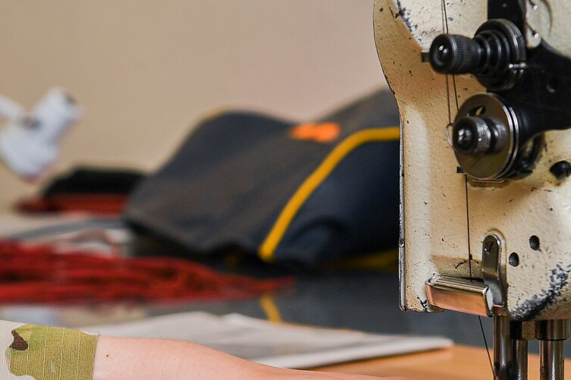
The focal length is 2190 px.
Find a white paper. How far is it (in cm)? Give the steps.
Pixel: (271, 338)
Opposite edges: (92, 326), (450, 344)
Size in the image = √((450 - 92)² + (344 - 326)²) = 358 px
Real size ≈ 20.0 cm
Depth = focal length × real size / size in the image = 2190 × 20.0 / 358 = 122.3 cm
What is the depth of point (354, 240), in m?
1.831
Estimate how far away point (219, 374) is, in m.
0.916
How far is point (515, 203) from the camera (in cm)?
88.6
